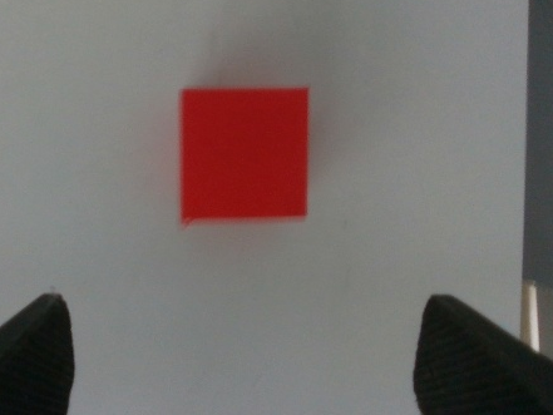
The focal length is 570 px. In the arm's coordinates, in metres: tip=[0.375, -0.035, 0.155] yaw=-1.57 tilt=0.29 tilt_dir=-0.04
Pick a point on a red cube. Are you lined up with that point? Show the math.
Red cube: at (245, 124)
Spot straight below the gripper: (224, 233)
Error right in the image: about 0.006 m
Error up in the image: about 0.049 m
Image right, in the arm's axes = (cos(yaw), sin(yaw)) = (cos(-1.57), sin(-1.57)) = (0.001, -1.000)
Image up, in the arm's axes = (-sin(yaw), cos(yaw)) = (1.000, 0.001)
Move = error right * image right + error up * image up = 0.006 * (0.001, -1.000) + 0.049 * (1.000, 0.001) = (0.049, -0.006) m
Goal = tip + move = (0.375, -0.035) + (0.049, -0.006) = (0.424, -0.041) m
Distance to move = sqrt(0.049^2 + (-0.006)^2) = 0.049 m
Lined up (within 0.02 m)? 0.049 >= 0.02, so no
